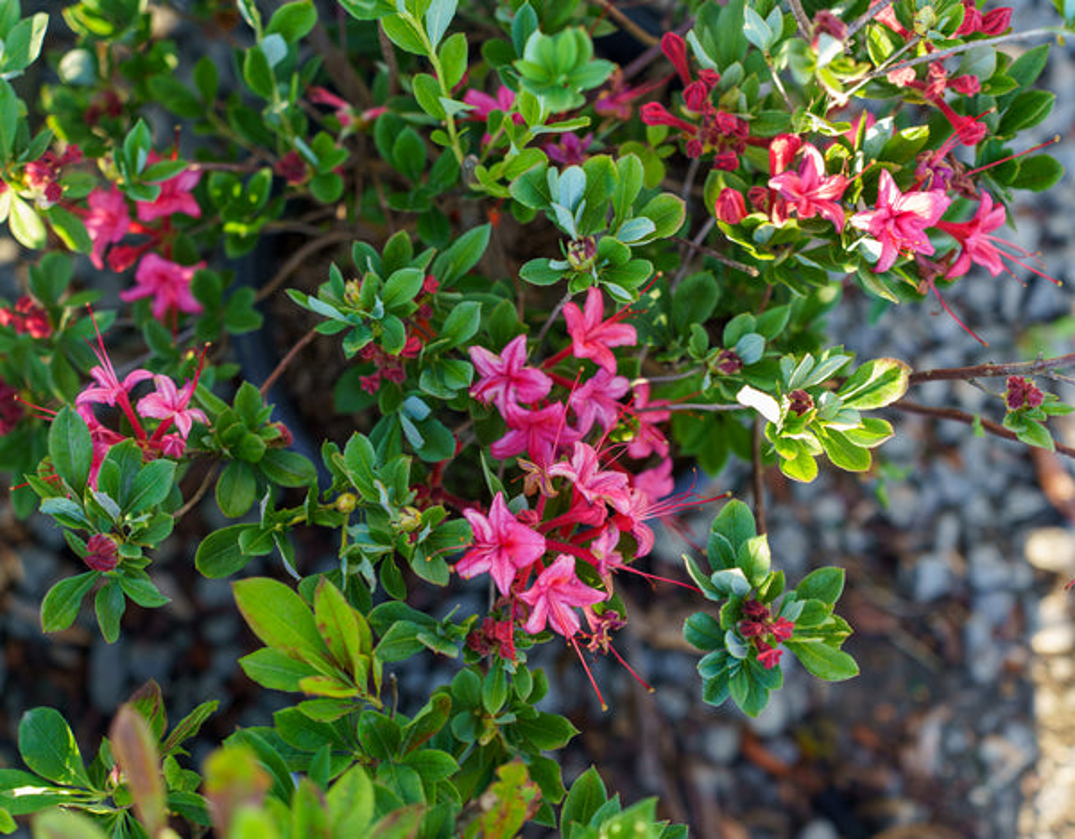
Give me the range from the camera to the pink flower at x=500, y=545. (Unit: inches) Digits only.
16.0
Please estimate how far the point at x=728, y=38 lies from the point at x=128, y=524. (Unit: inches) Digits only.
11.6
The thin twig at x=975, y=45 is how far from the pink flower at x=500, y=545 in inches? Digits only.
9.9
